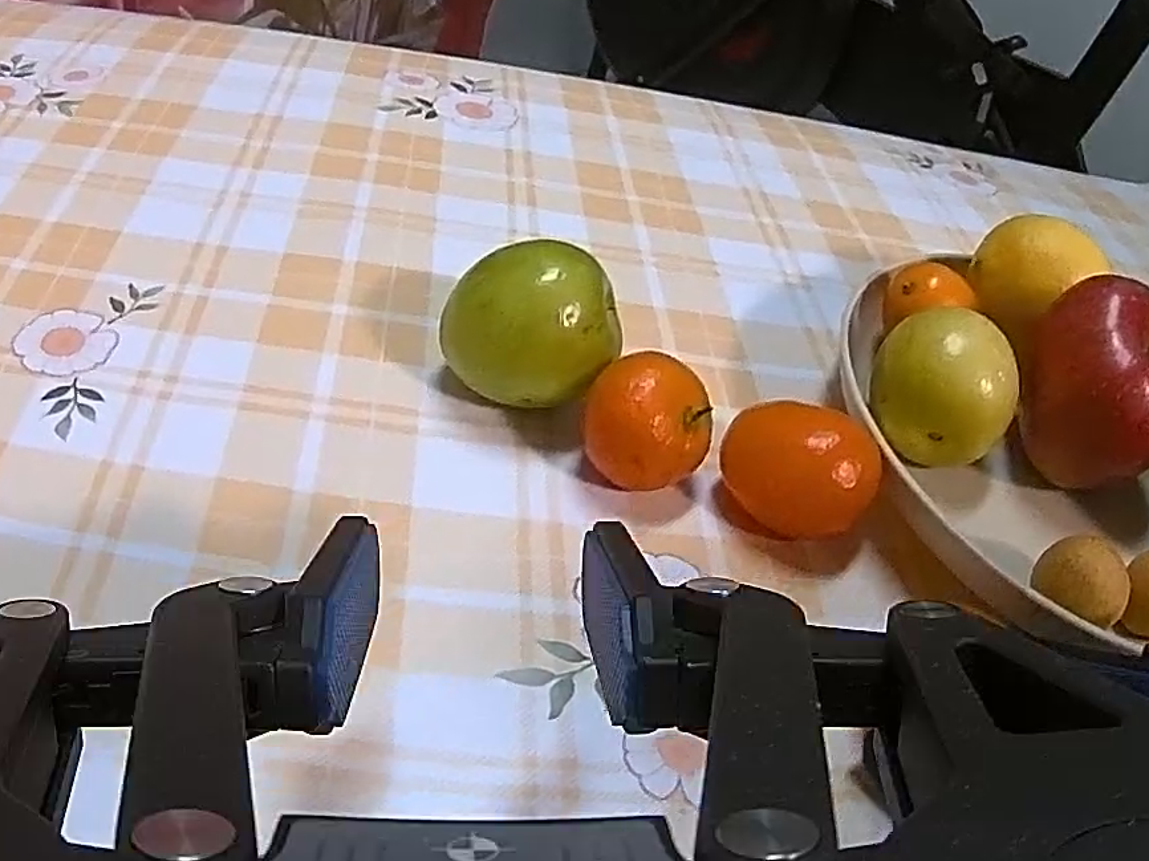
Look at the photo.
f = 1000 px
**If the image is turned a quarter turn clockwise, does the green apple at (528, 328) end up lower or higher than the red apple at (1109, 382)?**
higher

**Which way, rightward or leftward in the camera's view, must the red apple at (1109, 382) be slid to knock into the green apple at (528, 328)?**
leftward

